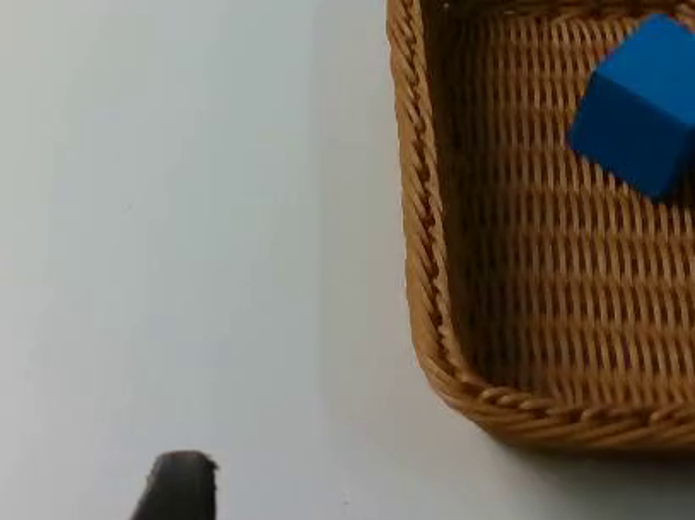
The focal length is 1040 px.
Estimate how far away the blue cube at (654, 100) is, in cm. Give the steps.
Actual size ≈ 7.0 cm
Opposite edges: (612, 170), (694, 35)
Size in the image = √((694 - 612)² + (170 - 35)²) = 158 px
Distance = focal length × actual size / size in the image = 1040 × 7.0 / 158 = 46.1 cm
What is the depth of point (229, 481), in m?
0.426
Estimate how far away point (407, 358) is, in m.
0.457
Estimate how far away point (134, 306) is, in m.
0.478
